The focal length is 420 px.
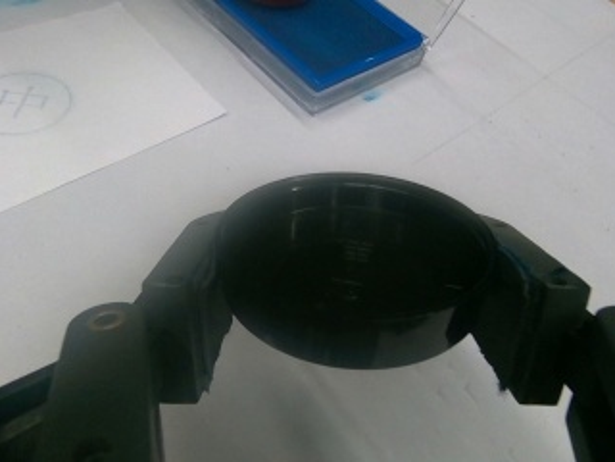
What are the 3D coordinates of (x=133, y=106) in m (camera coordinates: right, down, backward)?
(-0.080, -0.057, -0.192)

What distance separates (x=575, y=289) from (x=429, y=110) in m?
0.175

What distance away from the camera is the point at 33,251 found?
147 mm

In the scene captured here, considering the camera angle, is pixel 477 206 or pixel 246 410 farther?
pixel 477 206

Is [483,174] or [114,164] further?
[483,174]

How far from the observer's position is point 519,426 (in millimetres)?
141

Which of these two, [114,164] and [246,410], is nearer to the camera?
[246,410]

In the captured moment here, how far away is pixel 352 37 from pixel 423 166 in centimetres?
8.3

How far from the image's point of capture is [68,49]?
0.675 feet

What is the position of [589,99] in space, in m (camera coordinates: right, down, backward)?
(0.175, -0.082, -0.256)

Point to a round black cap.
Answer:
[356,260]

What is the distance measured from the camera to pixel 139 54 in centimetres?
21.1

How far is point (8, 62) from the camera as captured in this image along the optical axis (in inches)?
7.64

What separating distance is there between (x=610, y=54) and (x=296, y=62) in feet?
0.784

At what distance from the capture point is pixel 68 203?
160 millimetres

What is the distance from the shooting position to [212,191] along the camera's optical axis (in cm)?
17.3

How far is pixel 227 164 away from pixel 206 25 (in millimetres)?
102

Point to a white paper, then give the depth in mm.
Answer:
(27,126), 177 mm

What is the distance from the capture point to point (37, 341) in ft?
0.432
